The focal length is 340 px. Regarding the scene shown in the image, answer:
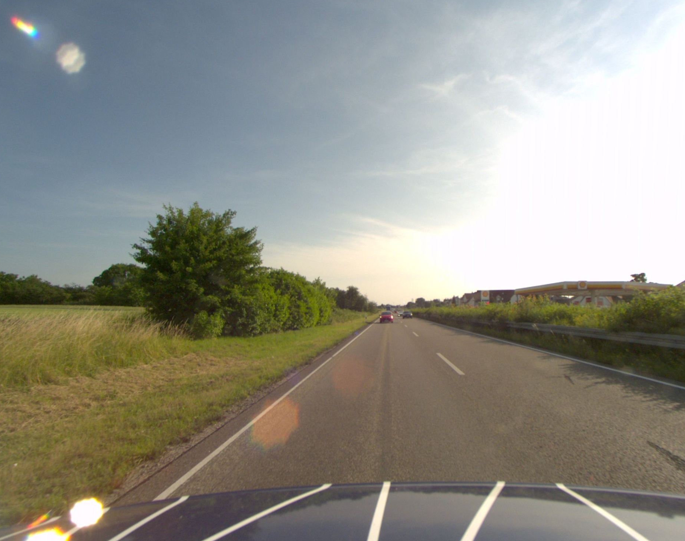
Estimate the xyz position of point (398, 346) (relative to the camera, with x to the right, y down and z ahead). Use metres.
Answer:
(2.53, 3.43, 14.65)

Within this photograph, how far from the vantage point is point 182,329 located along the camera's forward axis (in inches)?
705

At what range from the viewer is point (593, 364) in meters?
8.49

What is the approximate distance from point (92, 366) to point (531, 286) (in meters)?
59.4

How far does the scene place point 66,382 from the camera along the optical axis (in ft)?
25.8

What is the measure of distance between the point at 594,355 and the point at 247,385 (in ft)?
32.7

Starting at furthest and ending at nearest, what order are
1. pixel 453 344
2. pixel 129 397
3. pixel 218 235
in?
1. pixel 218 235
2. pixel 453 344
3. pixel 129 397

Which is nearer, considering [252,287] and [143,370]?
[143,370]

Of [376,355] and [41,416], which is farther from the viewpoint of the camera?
[376,355]

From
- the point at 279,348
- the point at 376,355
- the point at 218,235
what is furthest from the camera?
the point at 218,235

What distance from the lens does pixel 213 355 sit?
13041 mm

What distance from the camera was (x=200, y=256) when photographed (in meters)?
19.5

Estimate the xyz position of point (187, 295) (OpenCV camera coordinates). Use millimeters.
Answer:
(-7740, 1408, 18299)

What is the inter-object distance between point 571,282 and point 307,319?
3763 cm

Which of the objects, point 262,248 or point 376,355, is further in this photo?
point 262,248

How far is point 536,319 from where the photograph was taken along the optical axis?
47.7ft

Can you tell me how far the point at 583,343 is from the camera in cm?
1046

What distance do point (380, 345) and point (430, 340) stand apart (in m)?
3.27

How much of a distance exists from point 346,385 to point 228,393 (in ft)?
8.41

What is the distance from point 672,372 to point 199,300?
19645 millimetres

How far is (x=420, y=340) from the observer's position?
16866 millimetres

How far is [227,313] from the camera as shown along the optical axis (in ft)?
59.7

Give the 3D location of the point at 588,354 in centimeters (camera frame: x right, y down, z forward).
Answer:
(733, 246, 892)
